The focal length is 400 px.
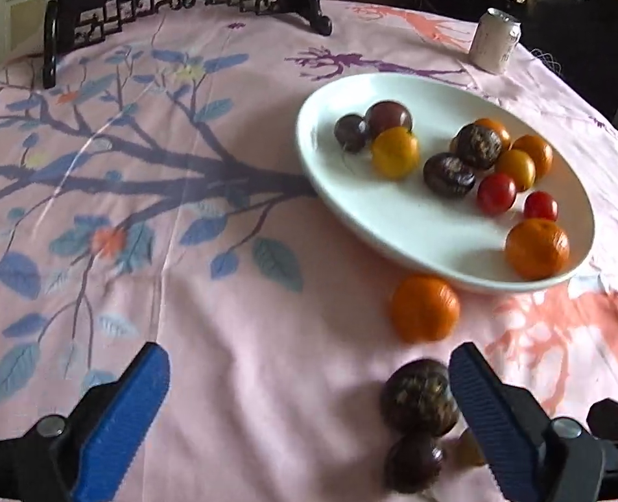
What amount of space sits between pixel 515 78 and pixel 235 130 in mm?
451

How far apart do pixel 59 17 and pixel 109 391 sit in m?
0.493

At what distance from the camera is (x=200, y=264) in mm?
233

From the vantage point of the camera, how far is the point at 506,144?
1.039 ft

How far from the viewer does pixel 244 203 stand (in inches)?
10.58

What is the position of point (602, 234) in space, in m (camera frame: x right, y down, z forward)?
(0.274, -0.013, 0.300)

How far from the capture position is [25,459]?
57mm

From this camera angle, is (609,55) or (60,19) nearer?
(60,19)

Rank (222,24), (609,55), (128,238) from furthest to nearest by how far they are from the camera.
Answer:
(609,55)
(222,24)
(128,238)

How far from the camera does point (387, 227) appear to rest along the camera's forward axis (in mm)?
262

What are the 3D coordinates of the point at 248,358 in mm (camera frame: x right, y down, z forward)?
(-31, 56, 200)

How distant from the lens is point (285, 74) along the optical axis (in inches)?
15.27

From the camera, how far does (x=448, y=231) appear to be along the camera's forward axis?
270 millimetres

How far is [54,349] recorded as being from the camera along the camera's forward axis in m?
0.183

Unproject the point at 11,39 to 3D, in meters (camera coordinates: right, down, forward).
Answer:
(-1.006, -0.703, 0.922)

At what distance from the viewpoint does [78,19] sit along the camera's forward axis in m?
0.378

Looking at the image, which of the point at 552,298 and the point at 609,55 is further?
the point at 609,55

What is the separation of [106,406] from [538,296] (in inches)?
10.75

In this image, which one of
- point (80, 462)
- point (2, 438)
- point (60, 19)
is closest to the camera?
point (80, 462)

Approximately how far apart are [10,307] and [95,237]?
75mm

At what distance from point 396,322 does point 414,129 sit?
20.4cm

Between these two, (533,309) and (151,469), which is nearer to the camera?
(151,469)

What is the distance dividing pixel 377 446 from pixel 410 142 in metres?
0.204
